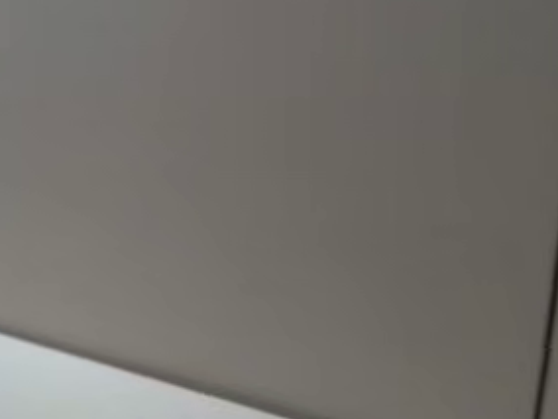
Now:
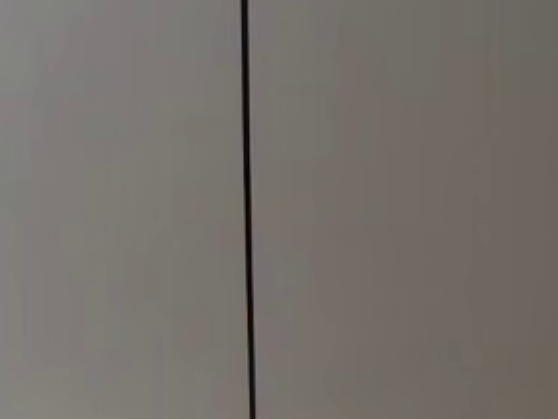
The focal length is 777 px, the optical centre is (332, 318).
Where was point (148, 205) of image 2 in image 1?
[460, 68]
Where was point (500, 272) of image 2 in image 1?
out of view
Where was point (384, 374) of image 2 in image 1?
out of view
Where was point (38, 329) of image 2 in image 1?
[319, 204]
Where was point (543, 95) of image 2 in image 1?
out of view
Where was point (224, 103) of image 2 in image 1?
out of view
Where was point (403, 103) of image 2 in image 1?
out of view
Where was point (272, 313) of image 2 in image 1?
out of view
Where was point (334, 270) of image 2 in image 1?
out of view
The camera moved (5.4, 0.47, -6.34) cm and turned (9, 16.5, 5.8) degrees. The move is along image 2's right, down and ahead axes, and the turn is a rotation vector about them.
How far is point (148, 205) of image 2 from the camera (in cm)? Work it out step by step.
In image 1: (460, 68)
Lens distortion: small
Corrected for the turn = (460, 68) rotated by (-9, -16.5, -5.8) degrees = (215, 198)
Shift in x = 215 - 148 = 67 px
Pixels from centre = 215 - 332 = -117 px
Depth = (focal length * move right - pixels from centre * move ahead) / shift = (777 * 5.4 - (-117) * (-6.34)) / 67 = (4195.8 - 741.78) / 67 = 3454.02 / 67 = 51.6 cm
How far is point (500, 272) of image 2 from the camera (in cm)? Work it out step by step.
In image 1: out of view, so can't triangulate
Depth by eye ~ 48.2 cm
